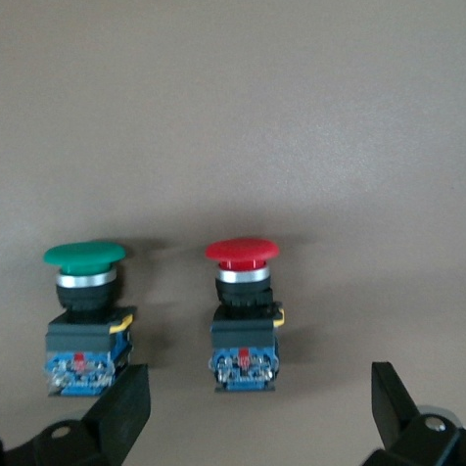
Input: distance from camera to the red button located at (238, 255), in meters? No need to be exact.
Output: 0.20 m
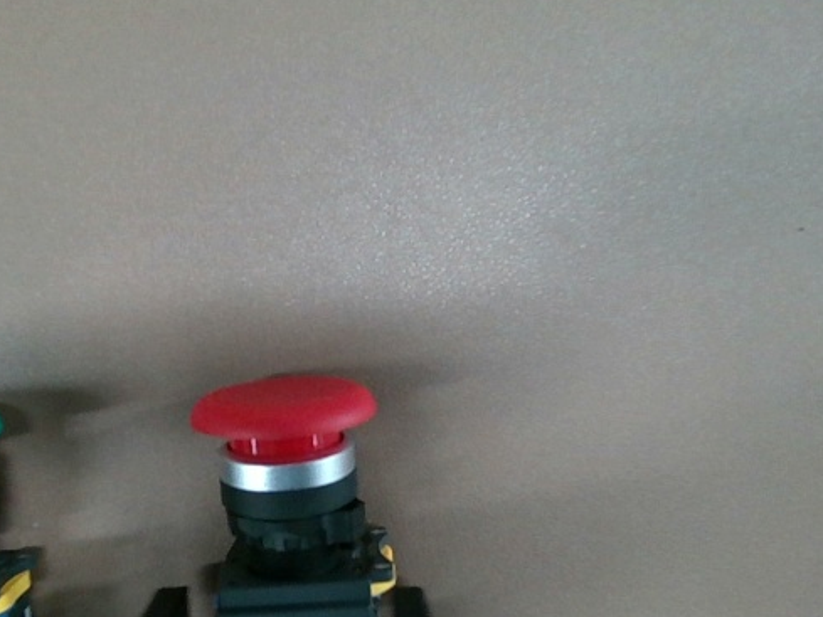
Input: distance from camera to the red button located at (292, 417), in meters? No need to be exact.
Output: 0.13 m
